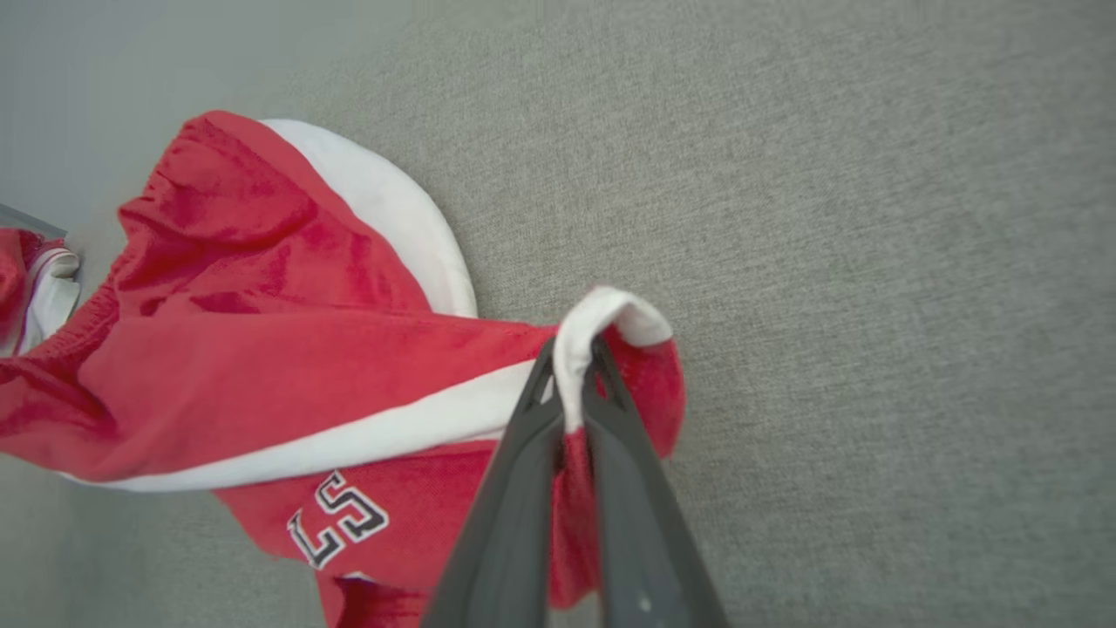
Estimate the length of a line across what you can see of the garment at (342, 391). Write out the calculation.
Actual size ≈ 12.4 cm
Edge pixels: (260, 547), (438, 211)
Apparent size = √((438 − 260)² + (547 − 211)²) = 380 px
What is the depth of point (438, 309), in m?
0.148
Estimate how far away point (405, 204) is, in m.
0.168
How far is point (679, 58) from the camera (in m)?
0.164
